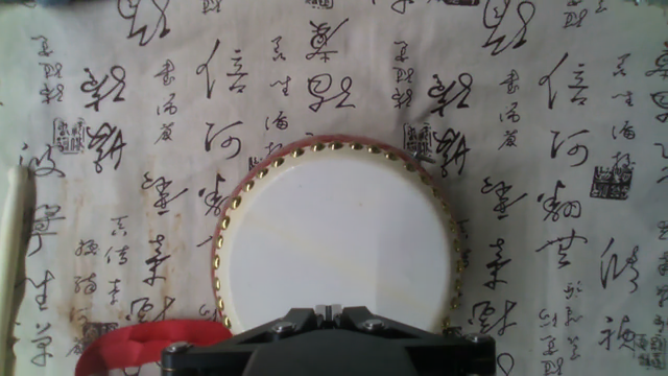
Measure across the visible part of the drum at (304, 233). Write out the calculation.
True size ≈ 15.9 cm
Edge pixels: (214, 235), (456, 231)
Size in the image = √((456 - 214)² + (235 - 231)²) = 242 px
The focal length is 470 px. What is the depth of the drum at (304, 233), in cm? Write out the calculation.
Distance from the camera = focal length · true size / size in the image = 470 · 15.9 / 242 = 30.9 cm
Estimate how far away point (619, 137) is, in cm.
41.6
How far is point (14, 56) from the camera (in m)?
0.41
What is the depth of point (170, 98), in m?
0.41
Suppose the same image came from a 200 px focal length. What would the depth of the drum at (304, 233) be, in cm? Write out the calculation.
Distance from the camera = focal length · true size / size in the image = 200 · 15.9 / 242 = 13.1 cm
